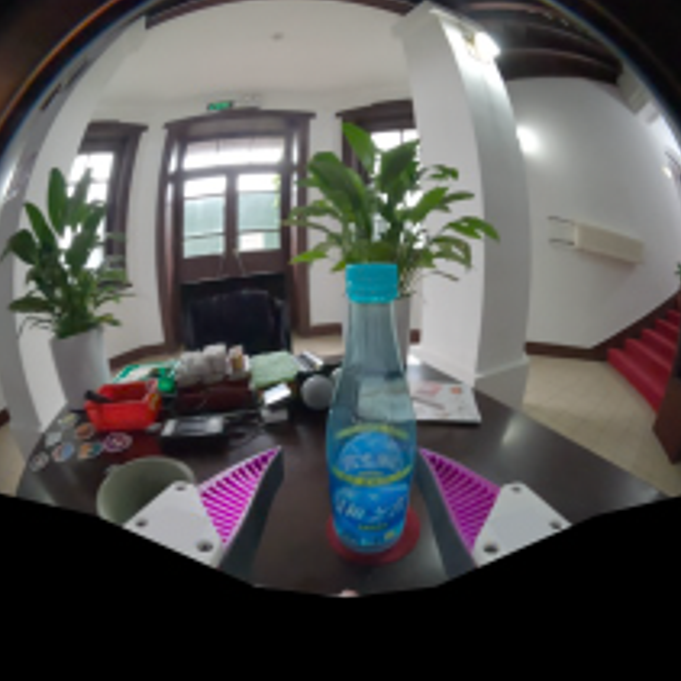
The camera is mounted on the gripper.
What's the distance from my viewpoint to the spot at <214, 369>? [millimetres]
roughly 482 millimetres

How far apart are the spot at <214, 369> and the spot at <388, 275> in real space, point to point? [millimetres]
roughly 432 millimetres

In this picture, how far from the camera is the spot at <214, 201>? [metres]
roughly 3.09 metres

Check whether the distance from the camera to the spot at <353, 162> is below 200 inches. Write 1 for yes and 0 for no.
1

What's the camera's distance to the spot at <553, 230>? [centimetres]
roughly 212 centimetres

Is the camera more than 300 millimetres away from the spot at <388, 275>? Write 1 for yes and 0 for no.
0

